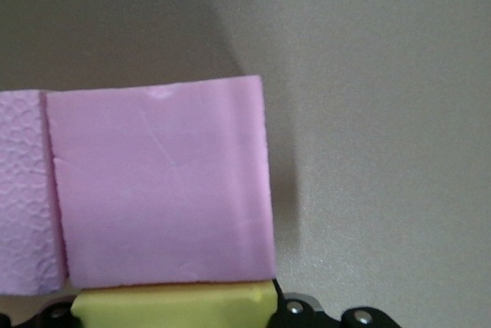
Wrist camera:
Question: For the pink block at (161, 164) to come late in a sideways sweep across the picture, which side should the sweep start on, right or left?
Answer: right

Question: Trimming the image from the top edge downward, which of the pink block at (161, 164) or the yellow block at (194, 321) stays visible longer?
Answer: the yellow block

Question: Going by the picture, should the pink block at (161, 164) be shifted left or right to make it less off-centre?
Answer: right

